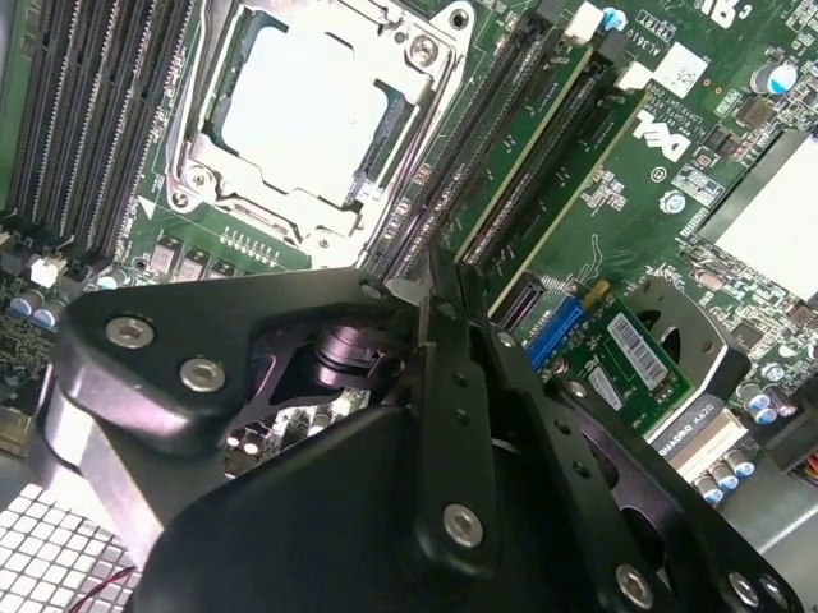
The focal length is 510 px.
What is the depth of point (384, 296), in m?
0.123
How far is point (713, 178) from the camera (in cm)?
16.9
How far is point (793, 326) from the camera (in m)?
0.194
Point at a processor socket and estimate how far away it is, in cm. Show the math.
Position in the image: (330, 96)
Endpoints: (218, 64), (423, 147)
Span in the image = √((423 - 218)² + (147 - 64)²) = 221 px
Actual span ≈ 6.8 cm
Distance = focal length · actual span / span in the image = 510 · 6.8 / 221 = 15.7 cm
